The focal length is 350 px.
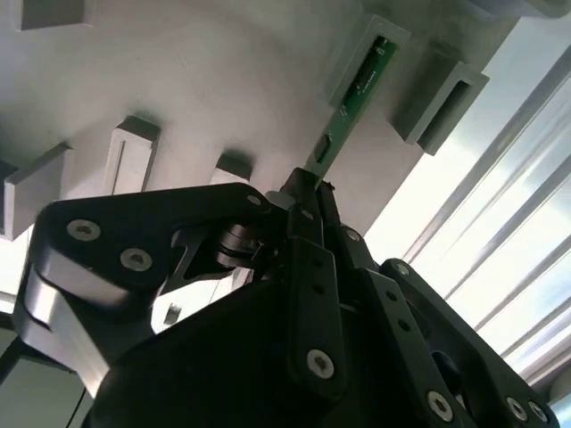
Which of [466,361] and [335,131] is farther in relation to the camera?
[335,131]

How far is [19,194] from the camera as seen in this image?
14.7cm

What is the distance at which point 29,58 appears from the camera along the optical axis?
150 mm

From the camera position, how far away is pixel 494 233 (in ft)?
0.67

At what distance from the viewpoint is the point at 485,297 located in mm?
232

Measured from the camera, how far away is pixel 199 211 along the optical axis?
100mm

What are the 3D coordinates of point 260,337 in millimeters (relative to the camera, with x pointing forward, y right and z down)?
(74, -5, 26)

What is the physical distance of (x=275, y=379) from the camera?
65 mm

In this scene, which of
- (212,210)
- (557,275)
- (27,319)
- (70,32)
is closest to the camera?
(27,319)

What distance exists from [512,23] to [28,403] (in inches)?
83.70

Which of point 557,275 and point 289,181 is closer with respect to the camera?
point 289,181

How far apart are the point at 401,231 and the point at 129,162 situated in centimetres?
15.0

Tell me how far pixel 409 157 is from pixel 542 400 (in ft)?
0.38

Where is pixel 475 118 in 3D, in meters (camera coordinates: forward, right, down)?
(0.168, 0.092, -0.045)

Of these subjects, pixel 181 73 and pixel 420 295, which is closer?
pixel 420 295

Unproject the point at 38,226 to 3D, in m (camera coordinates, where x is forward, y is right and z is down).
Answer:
(0.072, -0.050, 0.003)

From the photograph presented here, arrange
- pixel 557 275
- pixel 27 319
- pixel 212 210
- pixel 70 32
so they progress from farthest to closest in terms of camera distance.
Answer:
pixel 557 275, pixel 70 32, pixel 212 210, pixel 27 319

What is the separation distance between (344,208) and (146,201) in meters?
0.12

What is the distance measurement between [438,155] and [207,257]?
5.14 inches

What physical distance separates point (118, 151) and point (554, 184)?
0.22 metres

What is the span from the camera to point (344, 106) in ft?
0.48

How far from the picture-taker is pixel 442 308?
10.9 centimetres

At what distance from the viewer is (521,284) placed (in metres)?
0.23
